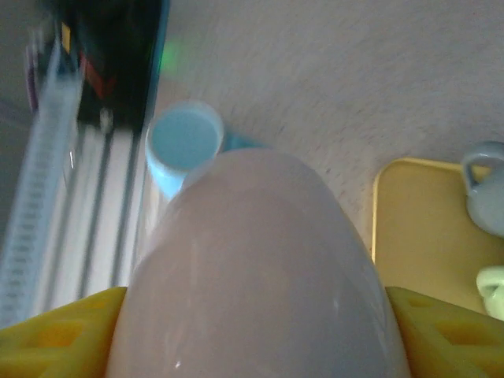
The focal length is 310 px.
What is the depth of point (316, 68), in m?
0.35
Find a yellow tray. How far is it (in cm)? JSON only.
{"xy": [429, 251], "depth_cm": 30.1}
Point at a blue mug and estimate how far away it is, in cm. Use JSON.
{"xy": [184, 138], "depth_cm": 22.3}
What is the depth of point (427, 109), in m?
0.34
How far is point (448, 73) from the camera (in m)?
0.35
